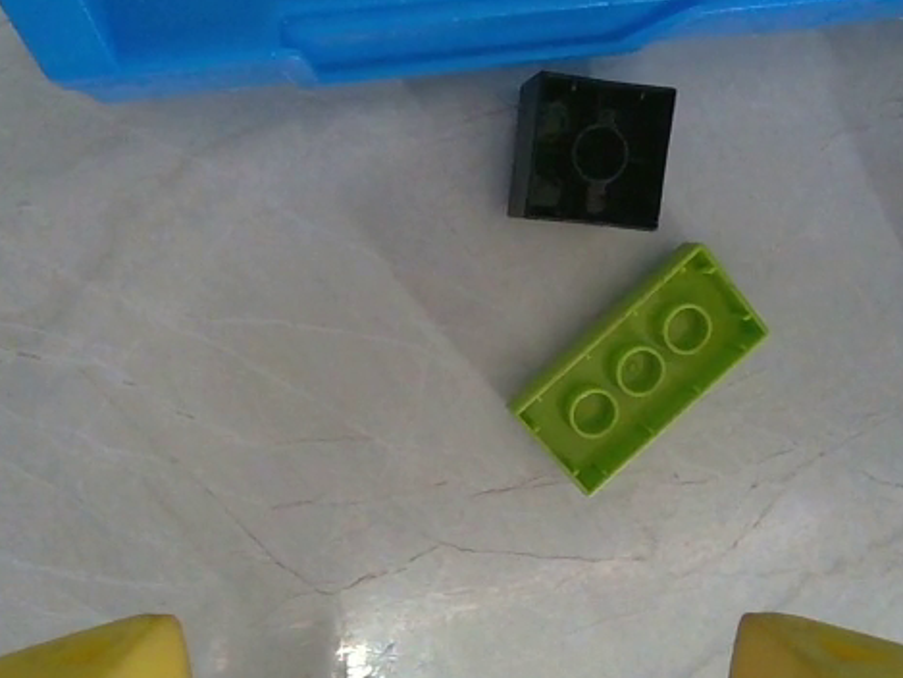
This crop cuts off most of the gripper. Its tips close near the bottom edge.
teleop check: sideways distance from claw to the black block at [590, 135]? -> Right by 3.0 cm.
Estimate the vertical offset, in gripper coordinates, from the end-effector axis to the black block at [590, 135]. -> Up by 4.5 cm.
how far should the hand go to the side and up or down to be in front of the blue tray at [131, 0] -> Left by 5.1 cm, up by 7.3 cm.
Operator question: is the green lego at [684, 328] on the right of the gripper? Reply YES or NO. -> YES.
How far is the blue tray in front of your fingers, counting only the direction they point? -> 6.4 cm.
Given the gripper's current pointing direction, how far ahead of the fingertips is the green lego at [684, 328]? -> 11.3 cm.
